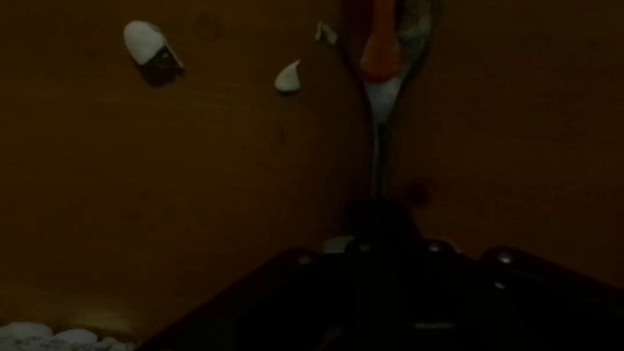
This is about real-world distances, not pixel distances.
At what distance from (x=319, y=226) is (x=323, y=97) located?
5.2 centimetres

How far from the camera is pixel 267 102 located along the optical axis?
157 mm

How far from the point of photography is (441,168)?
0.554 feet

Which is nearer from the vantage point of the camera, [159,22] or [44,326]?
[159,22]

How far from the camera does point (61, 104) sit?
151 mm

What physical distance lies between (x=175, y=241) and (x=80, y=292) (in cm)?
4.6

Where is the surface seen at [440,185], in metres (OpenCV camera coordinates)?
(0.051, 0.004, 0.171)

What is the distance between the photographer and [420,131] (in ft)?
0.539

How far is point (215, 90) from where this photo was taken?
154mm

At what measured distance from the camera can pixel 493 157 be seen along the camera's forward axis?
0.556ft

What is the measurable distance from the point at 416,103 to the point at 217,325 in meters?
0.109

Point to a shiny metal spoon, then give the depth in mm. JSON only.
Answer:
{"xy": [382, 102], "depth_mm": 151}

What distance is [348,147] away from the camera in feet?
0.538

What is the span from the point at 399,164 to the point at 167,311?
0.113m

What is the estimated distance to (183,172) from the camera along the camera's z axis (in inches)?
6.37

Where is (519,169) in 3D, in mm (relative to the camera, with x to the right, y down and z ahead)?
(82, -2, 172)

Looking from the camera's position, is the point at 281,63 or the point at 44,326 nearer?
the point at 281,63
